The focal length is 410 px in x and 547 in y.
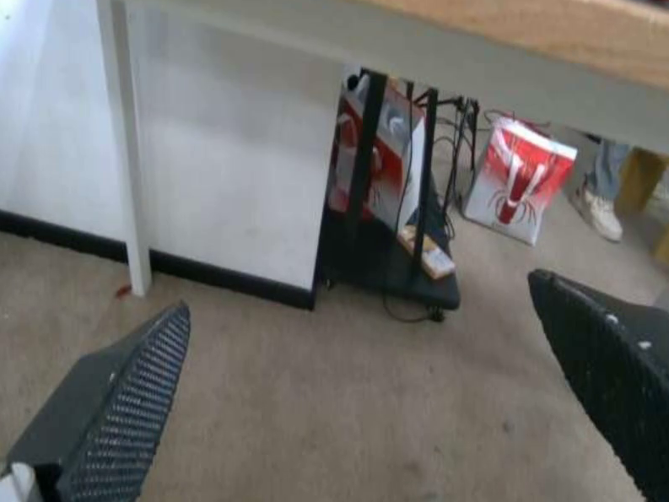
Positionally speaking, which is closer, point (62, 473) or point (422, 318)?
point (62, 473)

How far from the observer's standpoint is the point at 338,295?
3.869ft

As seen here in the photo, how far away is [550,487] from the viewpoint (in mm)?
908

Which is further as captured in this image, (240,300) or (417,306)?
(417,306)

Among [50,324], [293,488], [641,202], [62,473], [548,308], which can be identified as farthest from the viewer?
[641,202]

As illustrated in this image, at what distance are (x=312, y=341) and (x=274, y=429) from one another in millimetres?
229

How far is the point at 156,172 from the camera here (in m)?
0.96

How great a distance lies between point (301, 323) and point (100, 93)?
2.031 feet

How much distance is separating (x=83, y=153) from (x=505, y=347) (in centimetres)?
118.4

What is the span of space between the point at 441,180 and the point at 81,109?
54.35 inches

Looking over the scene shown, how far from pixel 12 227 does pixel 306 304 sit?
793 mm

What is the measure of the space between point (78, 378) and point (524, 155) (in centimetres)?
163.7

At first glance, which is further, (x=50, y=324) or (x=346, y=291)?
(x=346, y=291)

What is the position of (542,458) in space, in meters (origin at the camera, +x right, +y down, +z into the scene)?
(0.491, 0.366, 0.958)

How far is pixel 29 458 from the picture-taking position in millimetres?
71

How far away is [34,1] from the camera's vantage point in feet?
2.68

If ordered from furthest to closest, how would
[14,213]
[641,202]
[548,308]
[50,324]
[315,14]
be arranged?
[641,202] → [14,213] → [50,324] → [315,14] → [548,308]

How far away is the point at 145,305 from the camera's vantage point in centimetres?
100.0

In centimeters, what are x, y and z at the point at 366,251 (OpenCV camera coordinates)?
(9.9, 0.5, 122.1)

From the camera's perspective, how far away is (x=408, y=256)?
4.113 ft

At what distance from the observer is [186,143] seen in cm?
92.9

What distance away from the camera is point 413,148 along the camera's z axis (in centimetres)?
109.7

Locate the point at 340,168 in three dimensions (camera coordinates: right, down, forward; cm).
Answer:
(2.1, -17.7, 119.6)
